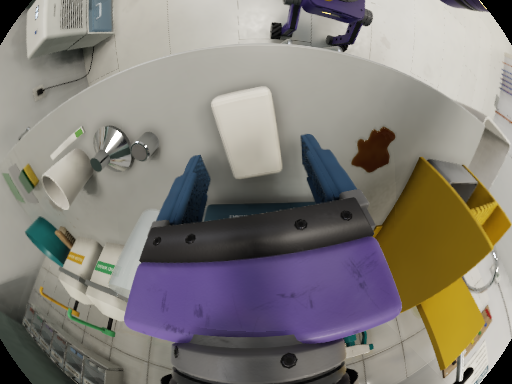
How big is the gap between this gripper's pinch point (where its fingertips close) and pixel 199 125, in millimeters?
86

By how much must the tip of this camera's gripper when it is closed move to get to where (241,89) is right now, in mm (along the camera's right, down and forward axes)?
(-12, -77, 13)

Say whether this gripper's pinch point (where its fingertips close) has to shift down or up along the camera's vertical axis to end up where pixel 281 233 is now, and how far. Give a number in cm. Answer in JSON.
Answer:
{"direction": "down", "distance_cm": 4.4}

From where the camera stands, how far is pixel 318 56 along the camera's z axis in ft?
0.45

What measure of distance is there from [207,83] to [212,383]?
211mm

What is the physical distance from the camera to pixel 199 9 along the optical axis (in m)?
0.56

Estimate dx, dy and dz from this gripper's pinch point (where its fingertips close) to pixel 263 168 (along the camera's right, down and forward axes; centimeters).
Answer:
(1.2, 0.3, 5.0)

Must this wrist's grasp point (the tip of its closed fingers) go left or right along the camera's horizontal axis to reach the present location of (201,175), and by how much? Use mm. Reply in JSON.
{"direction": "left", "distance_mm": 42}

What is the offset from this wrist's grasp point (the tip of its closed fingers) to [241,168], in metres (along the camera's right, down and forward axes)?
(-0.013, 0.003, 0.049)

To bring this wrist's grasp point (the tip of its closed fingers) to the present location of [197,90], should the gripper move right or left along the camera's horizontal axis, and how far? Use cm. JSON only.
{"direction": "left", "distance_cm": 5.9}

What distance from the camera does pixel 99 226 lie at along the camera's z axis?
1.062 ft

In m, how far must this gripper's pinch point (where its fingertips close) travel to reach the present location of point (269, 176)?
0.09

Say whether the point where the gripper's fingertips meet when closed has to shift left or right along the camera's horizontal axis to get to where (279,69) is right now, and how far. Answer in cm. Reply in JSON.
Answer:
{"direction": "right", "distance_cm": 2.7}

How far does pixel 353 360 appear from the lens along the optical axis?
27.9 centimetres

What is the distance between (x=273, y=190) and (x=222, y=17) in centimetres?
101.2

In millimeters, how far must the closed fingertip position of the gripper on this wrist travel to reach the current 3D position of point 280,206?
119

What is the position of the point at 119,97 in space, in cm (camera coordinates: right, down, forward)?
(-16.8, -11.6, 15.1)

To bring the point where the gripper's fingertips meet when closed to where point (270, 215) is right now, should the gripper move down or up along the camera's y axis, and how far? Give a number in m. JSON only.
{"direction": "down", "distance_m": 0.039}

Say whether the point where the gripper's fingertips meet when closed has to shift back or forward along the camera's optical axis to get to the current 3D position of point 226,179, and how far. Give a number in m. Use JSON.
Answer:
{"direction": "forward", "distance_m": 0.090}

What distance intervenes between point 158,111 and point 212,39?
91.0 cm
